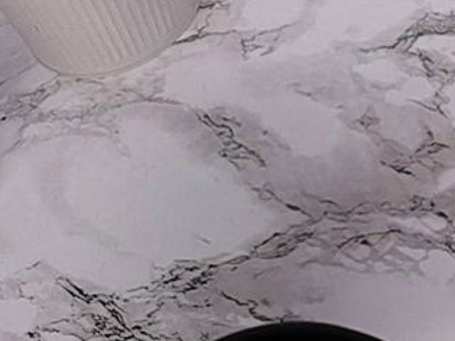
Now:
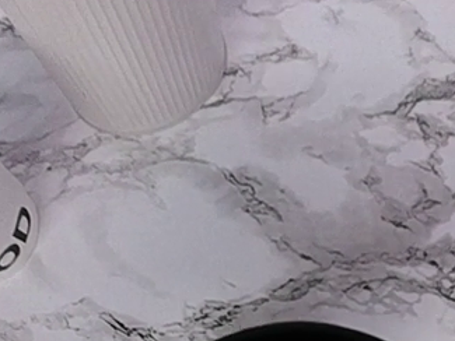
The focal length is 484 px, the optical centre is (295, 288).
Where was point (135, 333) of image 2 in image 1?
[95, 300]
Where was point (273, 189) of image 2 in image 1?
[255, 130]
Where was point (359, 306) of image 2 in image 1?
[356, 264]
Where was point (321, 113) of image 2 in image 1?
[309, 47]
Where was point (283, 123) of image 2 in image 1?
[266, 58]
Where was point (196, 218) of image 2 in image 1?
[165, 166]
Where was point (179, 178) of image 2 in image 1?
[147, 121]
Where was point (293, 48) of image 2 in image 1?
out of view
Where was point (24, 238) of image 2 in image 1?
out of view
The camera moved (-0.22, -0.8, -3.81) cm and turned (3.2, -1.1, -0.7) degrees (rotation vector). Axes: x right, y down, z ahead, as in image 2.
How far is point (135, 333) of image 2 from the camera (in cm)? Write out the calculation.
Match in image 1: (95, 300)
Lens distortion: too large to triangulate
Depth by eye ≈ 24.8 cm
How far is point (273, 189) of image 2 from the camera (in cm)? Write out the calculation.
Match in image 1: (255, 130)
Lens distortion: too large to triangulate
Depth by eye ≈ 26.3 cm
